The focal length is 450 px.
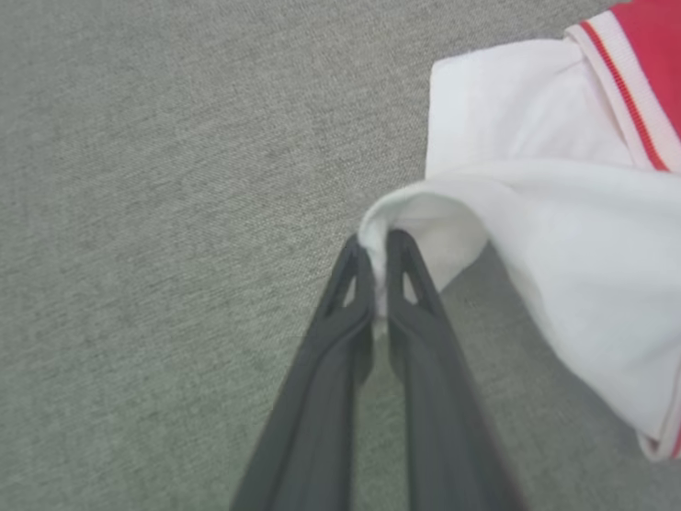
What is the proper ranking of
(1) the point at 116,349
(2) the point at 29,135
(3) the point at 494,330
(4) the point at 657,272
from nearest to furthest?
(4) the point at 657,272 < (3) the point at 494,330 < (1) the point at 116,349 < (2) the point at 29,135

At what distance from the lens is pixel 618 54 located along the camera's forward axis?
13.0cm

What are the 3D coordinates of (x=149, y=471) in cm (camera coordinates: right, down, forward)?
(-5.1, 5.8, 13.2)

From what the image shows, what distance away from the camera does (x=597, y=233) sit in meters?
0.103

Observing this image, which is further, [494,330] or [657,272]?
[494,330]

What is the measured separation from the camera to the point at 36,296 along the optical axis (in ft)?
0.508

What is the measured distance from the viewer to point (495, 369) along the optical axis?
0.397 feet

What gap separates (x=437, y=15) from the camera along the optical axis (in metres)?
0.157

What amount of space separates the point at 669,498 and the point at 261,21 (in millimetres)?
204

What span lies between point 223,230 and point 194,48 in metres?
0.081

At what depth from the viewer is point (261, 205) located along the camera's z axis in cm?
14.7

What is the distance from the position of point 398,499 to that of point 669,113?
0.451 ft

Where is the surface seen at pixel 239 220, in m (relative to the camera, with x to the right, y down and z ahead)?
(-0.032, -0.011, 0.147)

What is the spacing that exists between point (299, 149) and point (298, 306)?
5.2 centimetres

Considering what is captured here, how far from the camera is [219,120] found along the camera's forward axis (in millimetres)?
161

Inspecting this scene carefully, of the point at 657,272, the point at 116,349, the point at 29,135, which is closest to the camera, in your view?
the point at 657,272

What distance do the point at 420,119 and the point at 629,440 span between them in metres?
0.111

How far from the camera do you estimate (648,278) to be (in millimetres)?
98

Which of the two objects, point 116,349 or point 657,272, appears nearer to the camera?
point 657,272

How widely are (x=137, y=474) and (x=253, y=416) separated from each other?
35mm

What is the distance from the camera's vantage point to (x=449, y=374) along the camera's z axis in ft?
0.219

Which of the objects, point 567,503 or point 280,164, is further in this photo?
point 280,164

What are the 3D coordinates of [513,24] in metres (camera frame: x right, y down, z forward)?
(0.062, -0.084, 0.149)
